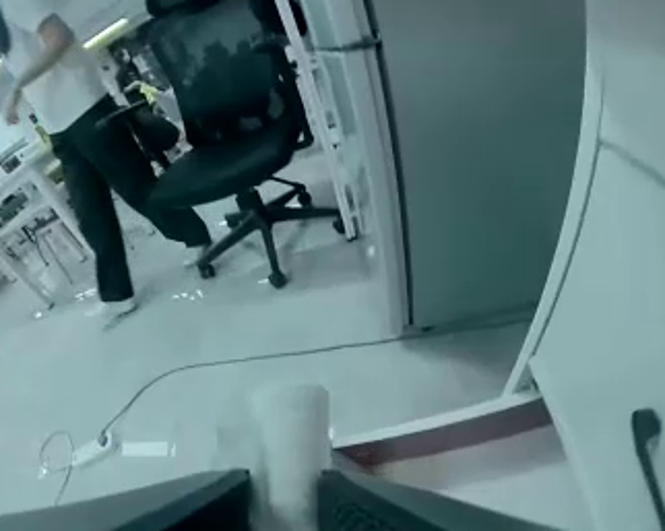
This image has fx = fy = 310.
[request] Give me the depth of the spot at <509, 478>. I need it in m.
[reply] 0.294 m
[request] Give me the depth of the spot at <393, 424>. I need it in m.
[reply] 0.662 m
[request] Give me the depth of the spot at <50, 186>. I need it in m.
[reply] 1.132 m
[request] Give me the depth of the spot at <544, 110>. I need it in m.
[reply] 0.487 m
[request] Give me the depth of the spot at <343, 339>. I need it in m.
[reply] 0.883 m
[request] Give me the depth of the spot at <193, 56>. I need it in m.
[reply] 1.082 m
